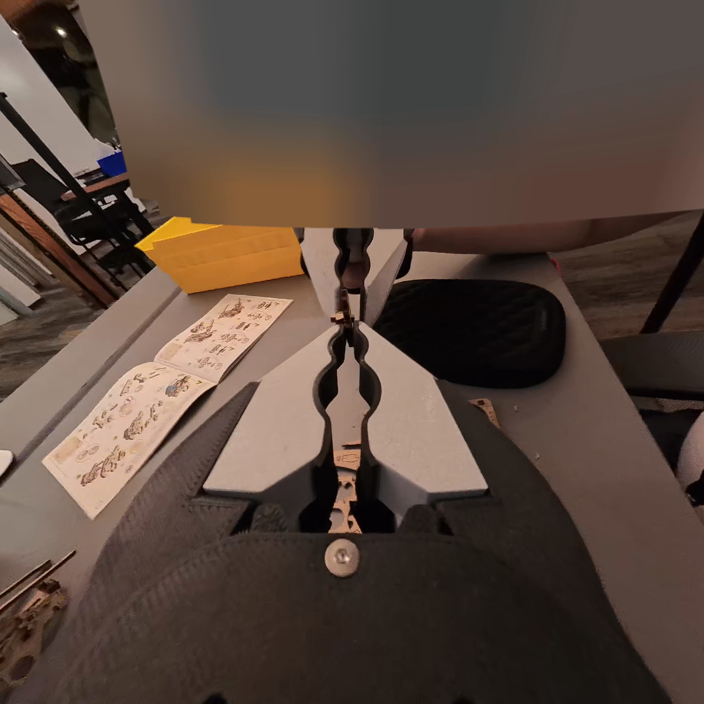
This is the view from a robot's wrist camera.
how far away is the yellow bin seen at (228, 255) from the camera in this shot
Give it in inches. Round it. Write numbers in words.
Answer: eighteen inches
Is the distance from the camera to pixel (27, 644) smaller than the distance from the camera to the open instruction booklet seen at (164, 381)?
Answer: yep
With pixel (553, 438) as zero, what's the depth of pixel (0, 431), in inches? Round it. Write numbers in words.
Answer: seven inches
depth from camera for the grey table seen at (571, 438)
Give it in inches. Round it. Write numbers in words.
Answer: eight inches
